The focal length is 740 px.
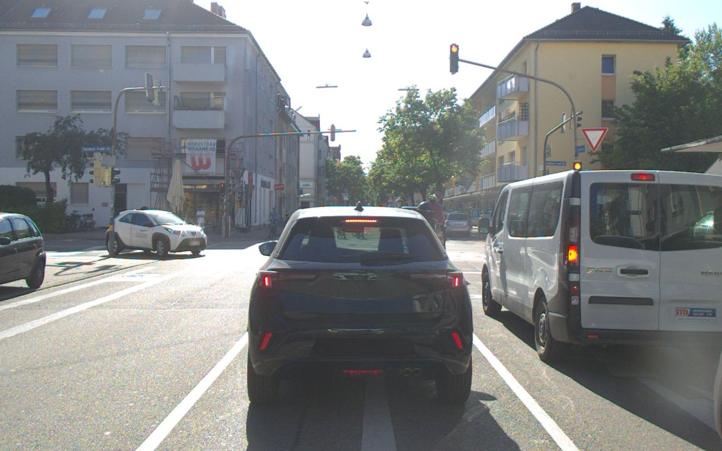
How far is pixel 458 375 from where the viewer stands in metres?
5.54

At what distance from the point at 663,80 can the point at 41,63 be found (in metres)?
40.3

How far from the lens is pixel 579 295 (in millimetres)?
7110

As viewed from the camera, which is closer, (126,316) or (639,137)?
(126,316)

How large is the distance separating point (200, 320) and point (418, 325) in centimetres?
564

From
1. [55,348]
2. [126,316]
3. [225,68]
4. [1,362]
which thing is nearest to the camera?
[1,362]

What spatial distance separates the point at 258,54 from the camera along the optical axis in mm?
52492

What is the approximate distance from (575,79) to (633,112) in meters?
5.63

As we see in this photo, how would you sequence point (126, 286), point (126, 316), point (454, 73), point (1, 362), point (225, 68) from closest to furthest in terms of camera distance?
point (1, 362), point (126, 316), point (126, 286), point (454, 73), point (225, 68)

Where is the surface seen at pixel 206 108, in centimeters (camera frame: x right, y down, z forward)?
(-989, -711, 4742)

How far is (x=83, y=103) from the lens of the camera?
157ft

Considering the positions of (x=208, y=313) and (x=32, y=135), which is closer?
(x=208, y=313)

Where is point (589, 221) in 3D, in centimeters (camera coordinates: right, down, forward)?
(221, -3, 714)

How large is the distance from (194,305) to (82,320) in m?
1.99

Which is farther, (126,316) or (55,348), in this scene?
(126,316)

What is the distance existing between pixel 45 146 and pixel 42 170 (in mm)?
2011

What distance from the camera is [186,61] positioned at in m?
47.9

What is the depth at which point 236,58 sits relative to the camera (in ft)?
156

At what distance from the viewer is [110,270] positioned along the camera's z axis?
19.4 meters

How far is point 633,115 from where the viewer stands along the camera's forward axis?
4362cm

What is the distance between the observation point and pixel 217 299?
42.3 ft

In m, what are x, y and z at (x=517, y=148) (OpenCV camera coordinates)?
(11.04, -5.19, 52.03)

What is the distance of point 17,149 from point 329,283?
47943 millimetres
